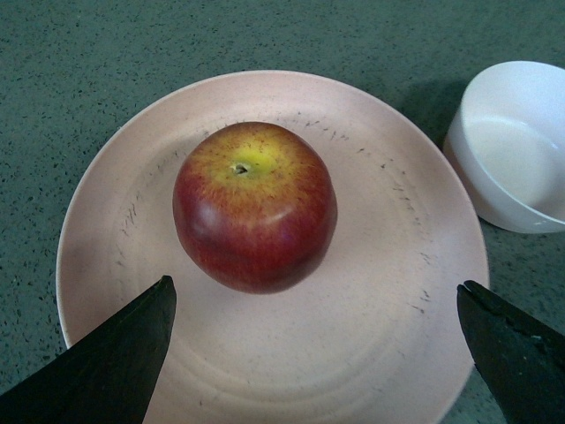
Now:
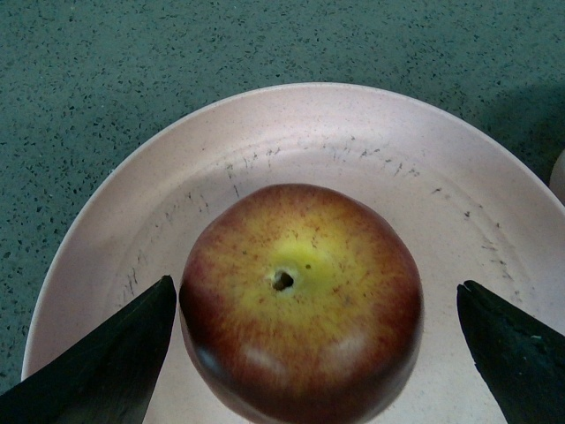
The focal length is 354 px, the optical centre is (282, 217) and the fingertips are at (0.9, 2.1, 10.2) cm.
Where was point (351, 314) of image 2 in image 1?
[281, 183]
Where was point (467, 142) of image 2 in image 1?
[379, 113]
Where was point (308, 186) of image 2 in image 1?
[258, 122]
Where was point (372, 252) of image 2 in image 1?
[295, 152]
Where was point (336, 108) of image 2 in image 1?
[286, 90]
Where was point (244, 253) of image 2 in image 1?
[217, 154]
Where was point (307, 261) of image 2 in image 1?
[256, 161]
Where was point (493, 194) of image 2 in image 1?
[399, 150]
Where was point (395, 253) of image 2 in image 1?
[310, 155]
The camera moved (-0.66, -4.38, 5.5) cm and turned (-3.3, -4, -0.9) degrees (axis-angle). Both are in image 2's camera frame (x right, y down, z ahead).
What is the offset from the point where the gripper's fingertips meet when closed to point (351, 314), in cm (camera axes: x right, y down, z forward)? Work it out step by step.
In image 1: (281, 183)
Lens distortion: small
Corrected for the turn = (281, 183) rotated by (3.3, 4, 0.9) degrees = (307, 162)
Parallax in y = 162 - 314 = -152 px
Pixels from centre = 162 - 217 = -55 px
Depth = (focal length × move down - pixels from centre × move ahead) / parallax = (354 × (-4.38) - (-55) × 5.5) / (-152) = (-1550.52 - (-302.5)) / (-152) = -1248.02 / (-152) = 8.2 cm
Right of the camera = (x - centre x) × depth / focal length = (351 - 282) × 8.2 / 354 = 1.6 cm
Down from the camera = (y - centre y) × depth / focal length = (314 - 217) × 8.2 / 354 = 2.2 cm
Offset = (right, down, depth) - fingertips = (1.6, 2.2, 8.2) - (0.9, 2.1, 10.2) = (0.7, 0.1, -2.0) cm
Would the fingertips close on that exact spot? yes
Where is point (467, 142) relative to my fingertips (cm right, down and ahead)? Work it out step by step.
In image 1: (379, 113)
Lens distortion: small
Corrected for the turn = (379, 113) rotated by (3.3, 4, 0.9) degrees = (410, 90)
Parallax in x = 410 - 467 = -57 px
Pixels from centre = 410 - 282 = 128 px
Depth = (focal length × move right - pixels from centre × move ahead) / parallax = (354 × (-0.66) - 128 × 5.5) / (-57) = (-233.64 - 704) / (-57) = -937.64 / (-57) = 16.4 cm
Right of the camera = (x - centre x) × depth / focal length = (467 - 282) × 16.4 / 354 = 8.6 cm
Down from the camera = (y - centre y) × depth / focal length = (142 - 217) × 16.4 / 354 = -3.5 cm
Offset = (right, down, depth) - fingertips = (8.6, -3.5, 16.4) - (0.9, 2.1, 10.2) = (7.7, -5.6, 6.2) cm
Would the fingertips close on that exact spot? no
